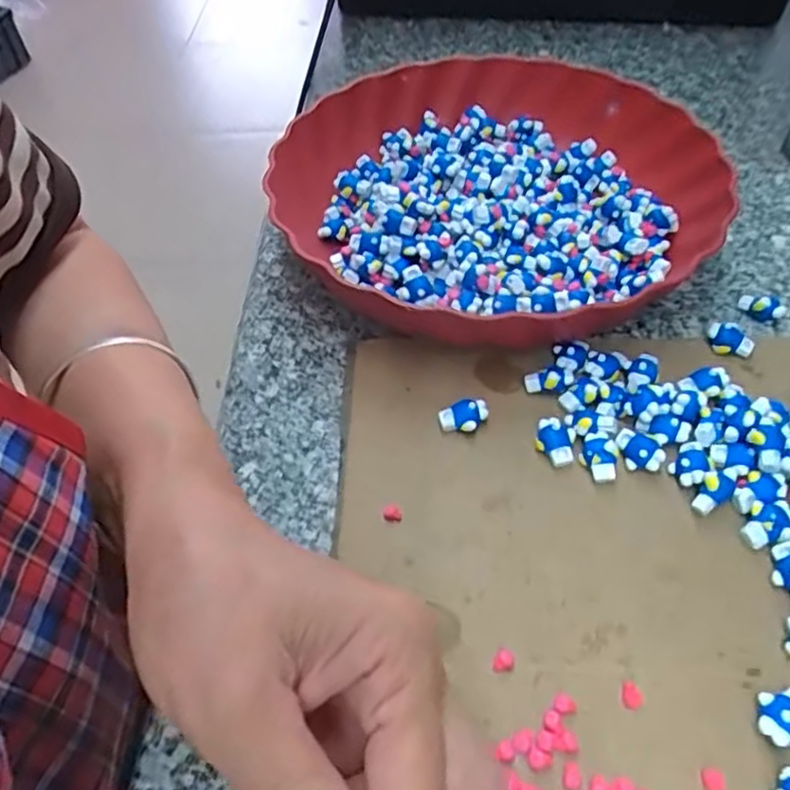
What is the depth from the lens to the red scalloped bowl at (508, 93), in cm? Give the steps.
Opposite edges: (269, 200), (738, 200)
Actual size across the view: about 26.8 cm
Size in the image = 738 - 269 = 469 px
Focal length: about 670 px
Depth = focal length * actual size / size in the image = 670 * 26.8 / 469 = 38.3 cm
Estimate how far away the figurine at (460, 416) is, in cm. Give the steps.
Opposite edges: (438, 416), (488, 416)
Actual size across the view: about 2.3 cm
Size in the image = 488 - 438 = 50 px
Depth = focal length * actual size / size in the image = 670 * 2.3 / 50 = 30.8 cm
